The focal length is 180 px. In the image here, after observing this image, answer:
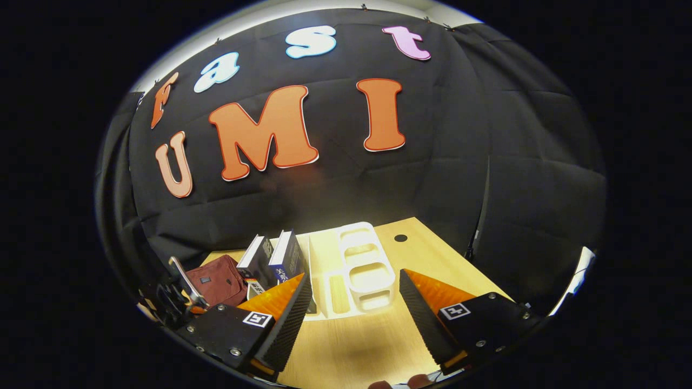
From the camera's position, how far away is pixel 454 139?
64.7cm

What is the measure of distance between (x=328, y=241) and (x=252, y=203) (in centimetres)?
36.8

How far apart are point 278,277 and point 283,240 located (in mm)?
112

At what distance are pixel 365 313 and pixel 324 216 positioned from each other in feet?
1.503

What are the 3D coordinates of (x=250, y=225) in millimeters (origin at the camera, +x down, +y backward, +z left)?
(129, -658, 415)

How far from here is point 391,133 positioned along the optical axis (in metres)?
0.617

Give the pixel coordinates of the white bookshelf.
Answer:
(357, 270)

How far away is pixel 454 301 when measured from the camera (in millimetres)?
74

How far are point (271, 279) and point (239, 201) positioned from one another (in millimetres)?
399

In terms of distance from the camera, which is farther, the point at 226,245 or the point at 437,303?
the point at 226,245

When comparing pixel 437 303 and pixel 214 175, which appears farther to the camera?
pixel 214 175

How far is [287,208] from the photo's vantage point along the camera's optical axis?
0.664 m

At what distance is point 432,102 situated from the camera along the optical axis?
1.924 ft

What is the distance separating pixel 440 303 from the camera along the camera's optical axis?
7.7cm

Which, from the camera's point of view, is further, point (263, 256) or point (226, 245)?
point (226, 245)

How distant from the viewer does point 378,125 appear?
0.595 metres

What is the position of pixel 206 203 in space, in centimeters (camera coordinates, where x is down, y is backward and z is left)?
(2.2, -55.4, 58.9)

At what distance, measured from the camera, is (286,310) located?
81mm
